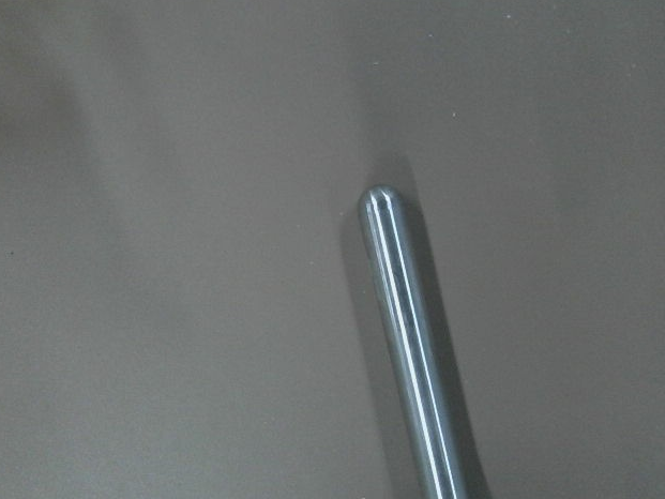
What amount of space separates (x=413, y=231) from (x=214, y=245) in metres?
0.107

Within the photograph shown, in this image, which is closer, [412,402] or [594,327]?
[412,402]

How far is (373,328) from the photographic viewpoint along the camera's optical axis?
0.890 feet

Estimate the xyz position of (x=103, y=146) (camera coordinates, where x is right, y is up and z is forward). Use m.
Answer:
(-0.118, 0.053, 0.257)

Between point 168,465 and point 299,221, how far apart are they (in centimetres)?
15.1

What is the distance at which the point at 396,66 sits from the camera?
26.2 centimetres

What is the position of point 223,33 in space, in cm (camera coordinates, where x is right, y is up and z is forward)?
(-5.6, 11.1, 25.6)

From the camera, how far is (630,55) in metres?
0.268

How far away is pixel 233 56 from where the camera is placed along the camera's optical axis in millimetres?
257

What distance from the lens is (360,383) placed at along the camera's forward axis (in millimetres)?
273

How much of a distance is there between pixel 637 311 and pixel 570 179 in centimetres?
8.4

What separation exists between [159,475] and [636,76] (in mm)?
338

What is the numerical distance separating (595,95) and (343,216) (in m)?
0.151

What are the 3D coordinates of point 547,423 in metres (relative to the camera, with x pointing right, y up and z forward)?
(0.121, -0.098, 0.280)

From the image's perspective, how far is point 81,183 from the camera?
0.258 meters

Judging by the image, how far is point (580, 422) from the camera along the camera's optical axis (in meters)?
0.281

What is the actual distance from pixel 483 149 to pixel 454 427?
15.4cm

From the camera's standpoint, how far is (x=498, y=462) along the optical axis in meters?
0.280

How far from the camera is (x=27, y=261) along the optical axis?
259mm

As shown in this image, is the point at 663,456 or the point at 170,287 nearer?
the point at 170,287
